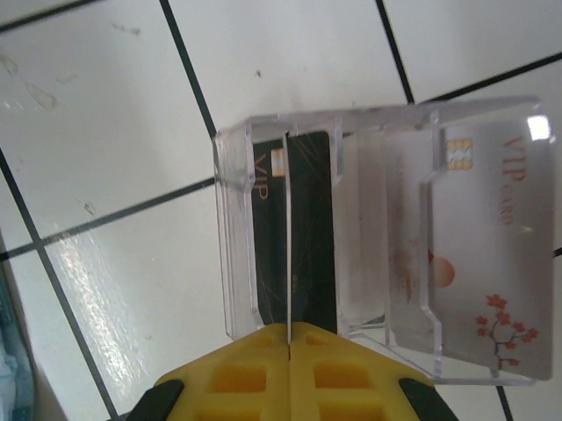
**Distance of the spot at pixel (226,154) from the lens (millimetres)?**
172 millimetres

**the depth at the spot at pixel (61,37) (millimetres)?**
163 millimetres

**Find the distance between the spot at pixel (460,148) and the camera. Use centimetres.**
12.7 centimetres

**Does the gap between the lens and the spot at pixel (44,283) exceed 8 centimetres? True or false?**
True

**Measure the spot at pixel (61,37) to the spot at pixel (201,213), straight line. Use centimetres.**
10.6 centimetres

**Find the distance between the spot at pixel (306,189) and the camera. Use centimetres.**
11.6 centimetres

